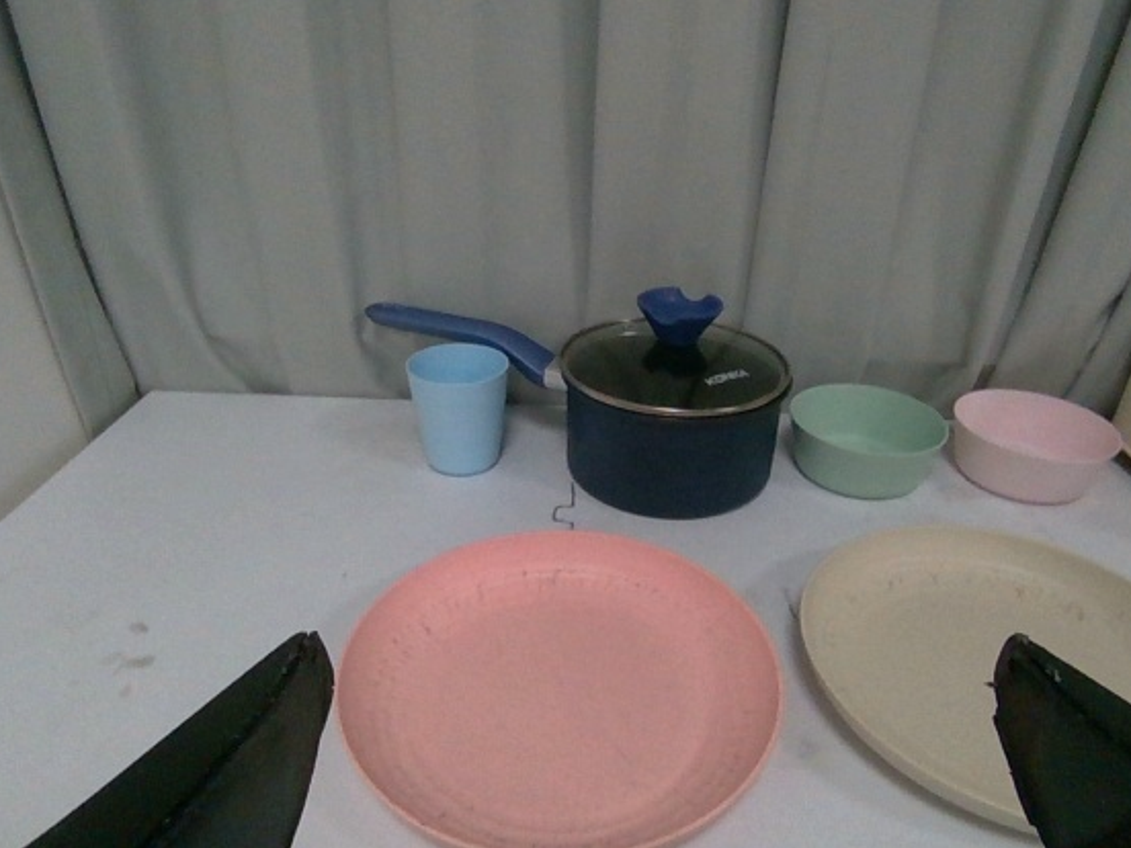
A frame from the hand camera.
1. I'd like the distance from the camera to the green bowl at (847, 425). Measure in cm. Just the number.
68.4
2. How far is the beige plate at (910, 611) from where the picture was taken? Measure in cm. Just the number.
49.6
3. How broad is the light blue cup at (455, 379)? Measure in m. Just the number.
0.063
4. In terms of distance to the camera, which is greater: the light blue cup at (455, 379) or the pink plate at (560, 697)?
light blue cup
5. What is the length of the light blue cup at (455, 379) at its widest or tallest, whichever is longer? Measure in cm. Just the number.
10.2
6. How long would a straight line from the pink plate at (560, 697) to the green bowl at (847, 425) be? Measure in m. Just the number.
0.378
